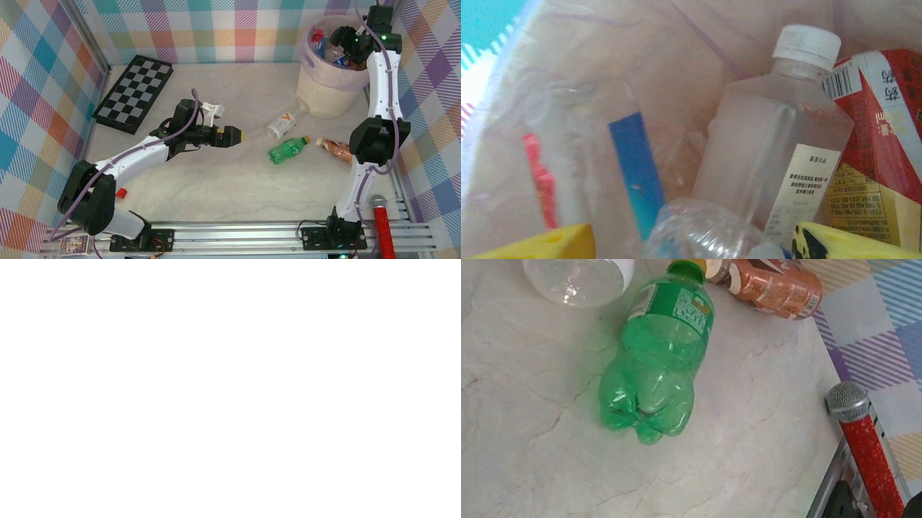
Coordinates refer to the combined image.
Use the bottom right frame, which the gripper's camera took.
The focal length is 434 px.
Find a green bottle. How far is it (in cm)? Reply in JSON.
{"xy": [658, 358], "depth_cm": 26.8}
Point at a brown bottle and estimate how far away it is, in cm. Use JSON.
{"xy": [772, 281], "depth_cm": 42.9}
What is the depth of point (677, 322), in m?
0.285
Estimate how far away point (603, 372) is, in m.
0.282
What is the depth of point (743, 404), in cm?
42.5
